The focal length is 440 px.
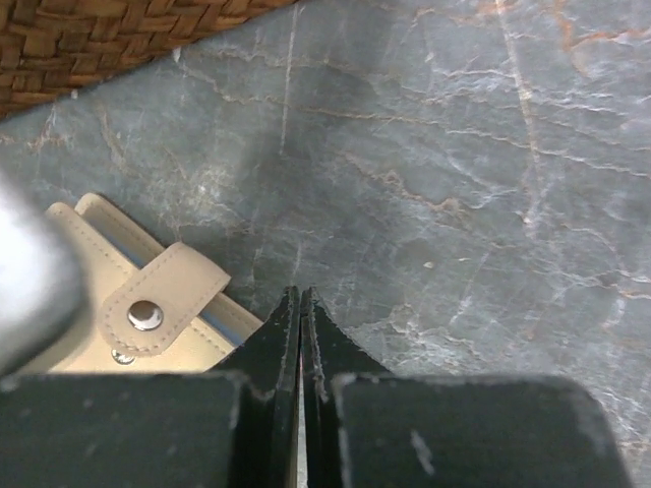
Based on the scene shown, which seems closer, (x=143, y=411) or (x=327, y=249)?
(x=143, y=411)

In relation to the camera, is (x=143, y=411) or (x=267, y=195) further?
(x=267, y=195)

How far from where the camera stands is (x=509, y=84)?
158 millimetres

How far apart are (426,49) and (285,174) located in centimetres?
6.7

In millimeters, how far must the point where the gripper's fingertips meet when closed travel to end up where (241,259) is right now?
29

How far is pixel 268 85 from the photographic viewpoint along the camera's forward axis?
159 millimetres

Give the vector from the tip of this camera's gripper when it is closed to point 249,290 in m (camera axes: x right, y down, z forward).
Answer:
(-0.020, 0.000, 0.015)

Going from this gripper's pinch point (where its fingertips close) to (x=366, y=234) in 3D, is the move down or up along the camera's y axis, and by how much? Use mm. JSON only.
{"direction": "up", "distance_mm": 21}

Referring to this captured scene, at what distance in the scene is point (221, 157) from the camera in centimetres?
16.1

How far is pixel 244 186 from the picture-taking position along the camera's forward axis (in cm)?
16.2

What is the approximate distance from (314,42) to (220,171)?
58 mm

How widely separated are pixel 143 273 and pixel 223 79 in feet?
0.26

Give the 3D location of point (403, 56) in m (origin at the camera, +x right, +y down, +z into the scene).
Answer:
(0.028, -0.067, 0.158)

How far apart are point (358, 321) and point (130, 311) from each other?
0.08 m

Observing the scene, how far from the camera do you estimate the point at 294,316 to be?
113mm

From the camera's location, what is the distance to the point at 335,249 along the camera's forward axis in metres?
0.16

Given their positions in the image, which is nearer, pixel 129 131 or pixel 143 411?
pixel 143 411

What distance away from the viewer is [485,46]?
0.16 metres

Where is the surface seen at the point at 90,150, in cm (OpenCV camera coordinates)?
(-8.9, -3.5, 16.2)

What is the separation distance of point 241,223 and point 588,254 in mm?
126

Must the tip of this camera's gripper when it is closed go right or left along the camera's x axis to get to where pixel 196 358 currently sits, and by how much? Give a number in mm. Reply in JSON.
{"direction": "left", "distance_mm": 33}

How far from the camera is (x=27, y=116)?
0.16m

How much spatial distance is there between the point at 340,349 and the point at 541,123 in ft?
0.39

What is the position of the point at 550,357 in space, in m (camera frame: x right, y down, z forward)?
(0.082, 0.042, 0.164)

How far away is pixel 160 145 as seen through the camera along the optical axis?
16.1 cm
